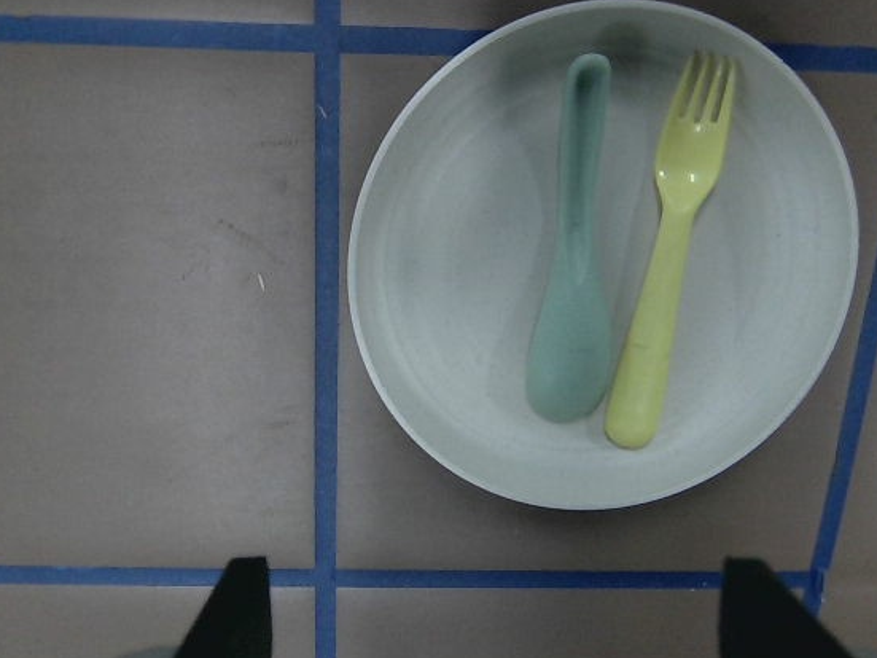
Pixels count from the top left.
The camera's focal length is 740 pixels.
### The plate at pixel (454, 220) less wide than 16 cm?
no

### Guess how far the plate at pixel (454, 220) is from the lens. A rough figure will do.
31 cm

